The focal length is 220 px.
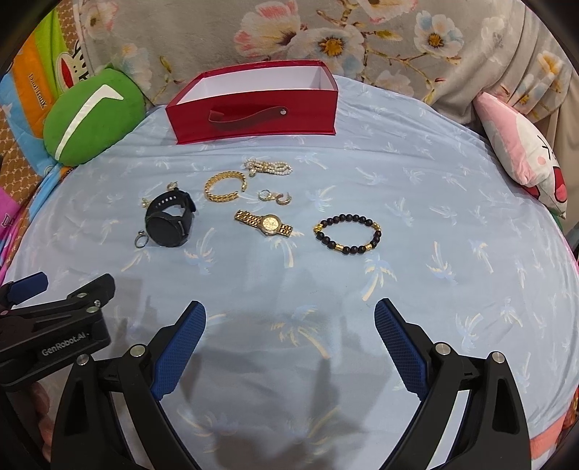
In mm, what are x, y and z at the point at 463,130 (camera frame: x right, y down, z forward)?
(497, -324, 443)

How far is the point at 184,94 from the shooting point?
382mm

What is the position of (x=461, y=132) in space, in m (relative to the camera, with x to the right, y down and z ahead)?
(0.489, -0.317, 0.443)

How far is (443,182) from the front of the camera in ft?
1.032

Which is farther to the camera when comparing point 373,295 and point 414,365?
point 373,295

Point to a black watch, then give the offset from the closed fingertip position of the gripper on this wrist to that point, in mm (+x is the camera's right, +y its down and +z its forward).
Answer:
(169, 221), offset (-124, -59, 75)

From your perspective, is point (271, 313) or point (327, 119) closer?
point (271, 313)

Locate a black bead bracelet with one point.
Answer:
(348, 233)

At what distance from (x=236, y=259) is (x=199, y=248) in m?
0.046

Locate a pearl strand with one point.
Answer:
[269,166]

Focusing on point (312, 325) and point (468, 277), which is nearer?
point (312, 325)

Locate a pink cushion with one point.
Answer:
(521, 148)

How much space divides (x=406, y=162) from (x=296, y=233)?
25.8 centimetres

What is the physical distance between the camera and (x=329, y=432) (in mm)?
122

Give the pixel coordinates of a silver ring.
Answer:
[141, 239]

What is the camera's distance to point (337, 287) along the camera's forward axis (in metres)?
0.201

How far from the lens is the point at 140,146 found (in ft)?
1.336

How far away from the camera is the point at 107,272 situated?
20.5 cm

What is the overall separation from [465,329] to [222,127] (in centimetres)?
45.4

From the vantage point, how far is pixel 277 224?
23.9 cm

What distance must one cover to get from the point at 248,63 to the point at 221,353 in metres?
0.672

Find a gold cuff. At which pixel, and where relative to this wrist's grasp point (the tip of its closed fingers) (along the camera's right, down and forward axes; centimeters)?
[225,188], offset (-9.0, -11.0, 16.1)

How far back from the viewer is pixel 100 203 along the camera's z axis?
288mm
